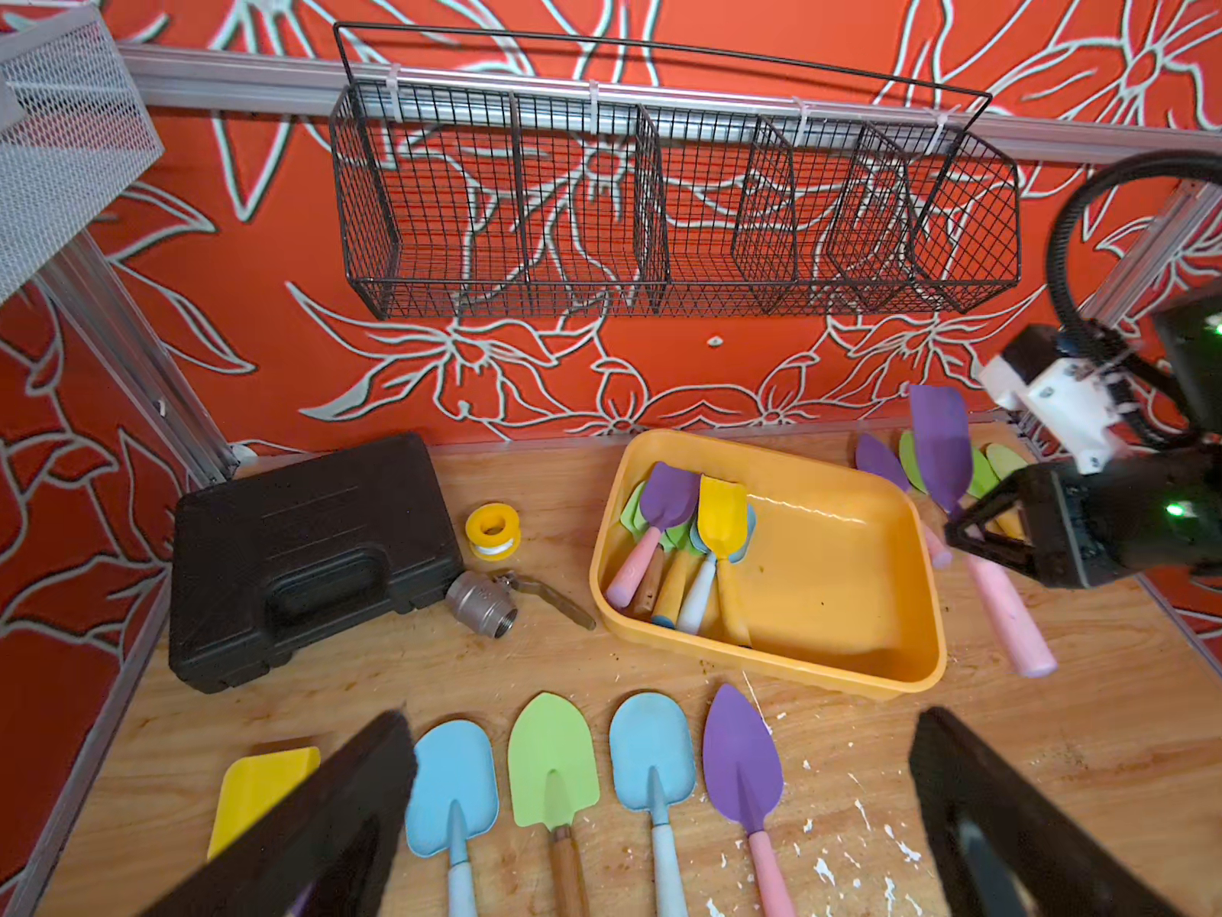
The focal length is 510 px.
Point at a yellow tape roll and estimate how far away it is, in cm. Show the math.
Position in the image: (495, 539)
Edges: (489, 503), (497, 560)
Size in the image = √((497 − 489)² + (560 − 503)²) = 58 px
Real size ≈ 6.2 cm
Depth = focal length × real size ÷ size in the image = 510 × 6.2 ÷ 58 = 54.5 cm
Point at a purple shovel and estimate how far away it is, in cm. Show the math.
Position in the image: (739, 762)
Edges: (713, 804), (779, 798)
Size in the image = √((779 − 713)² + (804 − 798)²) = 66 px
Real size ≈ 5.9 cm
Depth = focal length × real size ÷ size in the image = 510 × 5.9 ÷ 66 = 45.6 cm
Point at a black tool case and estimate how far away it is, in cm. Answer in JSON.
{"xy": [322, 542], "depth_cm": 49.5}
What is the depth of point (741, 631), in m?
0.55
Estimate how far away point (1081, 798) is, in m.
0.49
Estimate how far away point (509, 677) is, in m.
0.50
